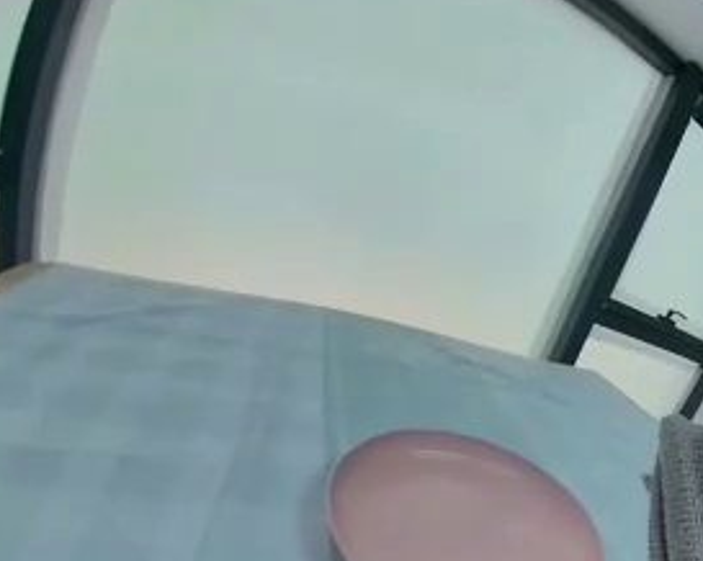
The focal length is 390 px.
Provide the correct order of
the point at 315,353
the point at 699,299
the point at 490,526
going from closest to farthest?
the point at 490,526 < the point at 315,353 < the point at 699,299

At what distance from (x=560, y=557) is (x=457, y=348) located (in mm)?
556

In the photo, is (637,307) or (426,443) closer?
(426,443)

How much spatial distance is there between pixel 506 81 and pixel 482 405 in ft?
3.06

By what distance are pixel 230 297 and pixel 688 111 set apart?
55.22 inches

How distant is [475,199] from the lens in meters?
1.11

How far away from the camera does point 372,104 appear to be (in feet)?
3.50

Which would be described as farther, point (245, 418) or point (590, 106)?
point (590, 106)

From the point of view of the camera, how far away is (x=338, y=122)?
1.07m

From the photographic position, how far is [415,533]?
0.28 metres

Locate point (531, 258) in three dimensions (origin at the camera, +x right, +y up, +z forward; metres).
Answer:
(0.533, 0.091, 1.144)

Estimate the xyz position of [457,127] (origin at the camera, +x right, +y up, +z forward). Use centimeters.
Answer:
(25.5, 42.4, 107.5)

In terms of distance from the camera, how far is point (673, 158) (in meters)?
1.01

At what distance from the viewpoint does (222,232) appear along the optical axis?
3.670ft

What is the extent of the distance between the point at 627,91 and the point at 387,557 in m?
1.41

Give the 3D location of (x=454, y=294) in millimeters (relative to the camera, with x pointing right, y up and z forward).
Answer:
(296, -34, 1159)

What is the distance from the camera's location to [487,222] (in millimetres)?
1122

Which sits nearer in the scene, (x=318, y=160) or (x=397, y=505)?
(x=397, y=505)

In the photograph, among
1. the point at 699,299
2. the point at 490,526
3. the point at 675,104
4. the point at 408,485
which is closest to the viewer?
the point at 490,526

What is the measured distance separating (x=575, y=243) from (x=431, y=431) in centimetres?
101.1

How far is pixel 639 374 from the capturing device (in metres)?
1.21

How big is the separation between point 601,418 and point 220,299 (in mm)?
749

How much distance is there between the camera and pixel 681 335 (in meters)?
1.15
